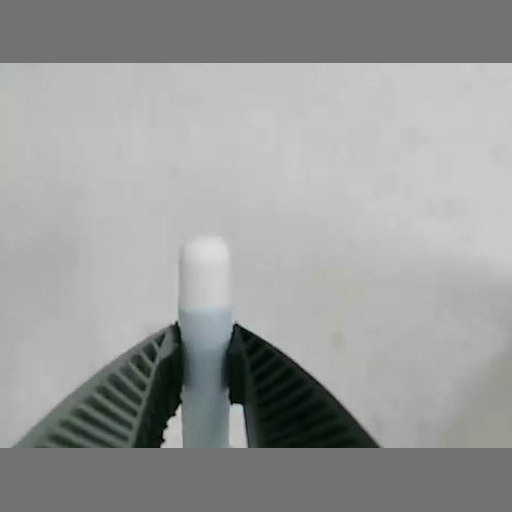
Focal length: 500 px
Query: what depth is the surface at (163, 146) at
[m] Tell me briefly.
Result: Around 0.231 meters.
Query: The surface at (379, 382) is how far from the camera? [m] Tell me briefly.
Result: 0.231 meters from the camera.
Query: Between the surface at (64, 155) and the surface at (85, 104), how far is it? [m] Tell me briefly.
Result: Close to 0.026 meters.
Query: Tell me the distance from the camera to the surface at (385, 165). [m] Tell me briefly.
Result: Roughly 0.222 meters.
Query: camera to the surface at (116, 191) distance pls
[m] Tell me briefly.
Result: Approximately 0.236 meters.
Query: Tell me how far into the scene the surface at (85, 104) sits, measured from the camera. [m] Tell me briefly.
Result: The camera is 0.233 meters from the surface at (85, 104).
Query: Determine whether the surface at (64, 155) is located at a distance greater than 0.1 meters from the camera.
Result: Yes
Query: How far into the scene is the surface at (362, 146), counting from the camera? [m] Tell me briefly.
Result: The depth is 0.223 meters.
